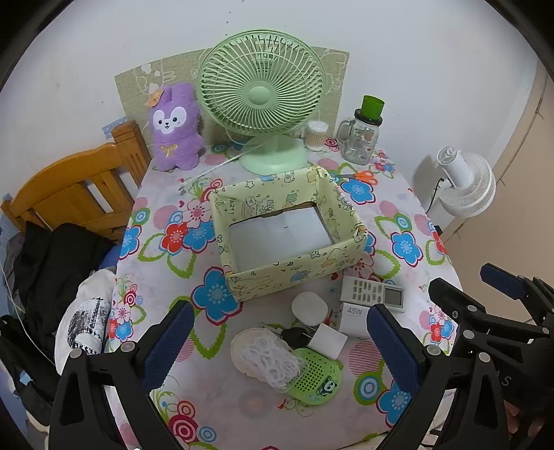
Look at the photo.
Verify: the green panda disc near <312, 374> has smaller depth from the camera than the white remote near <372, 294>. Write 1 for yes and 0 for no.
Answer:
1
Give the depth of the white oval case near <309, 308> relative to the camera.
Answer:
30.5 centimetres
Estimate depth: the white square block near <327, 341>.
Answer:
27.0 centimetres
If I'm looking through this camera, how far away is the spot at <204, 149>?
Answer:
54.2 centimetres
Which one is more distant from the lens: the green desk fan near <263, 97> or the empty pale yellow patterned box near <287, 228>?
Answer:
the empty pale yellow patterned box
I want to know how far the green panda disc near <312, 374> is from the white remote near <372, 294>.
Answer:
15.7 centimetres
